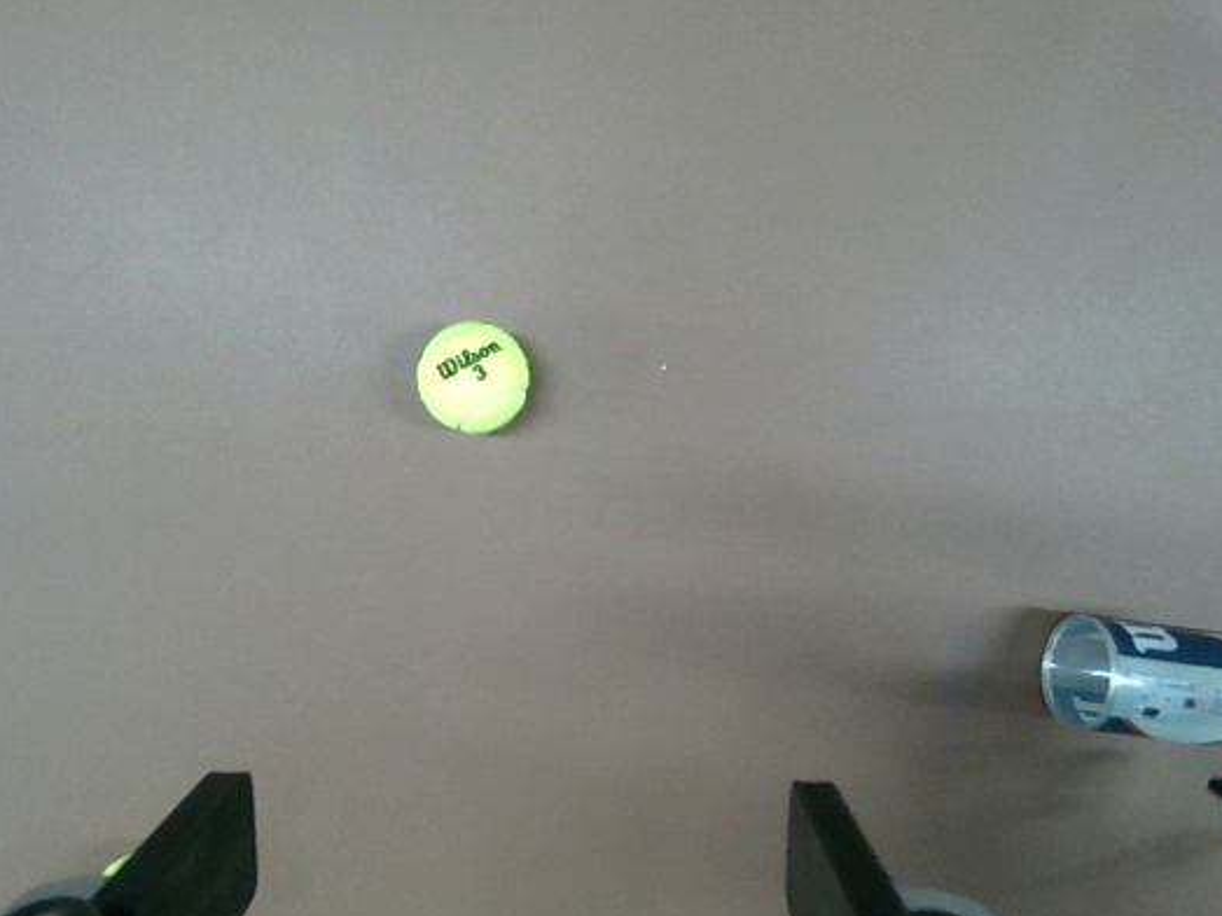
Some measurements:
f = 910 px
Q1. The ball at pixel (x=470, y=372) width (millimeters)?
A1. 68 mm

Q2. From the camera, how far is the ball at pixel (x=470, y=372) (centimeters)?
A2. 53.9 cm

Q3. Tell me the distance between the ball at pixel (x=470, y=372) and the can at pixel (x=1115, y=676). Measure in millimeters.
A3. 443 mm

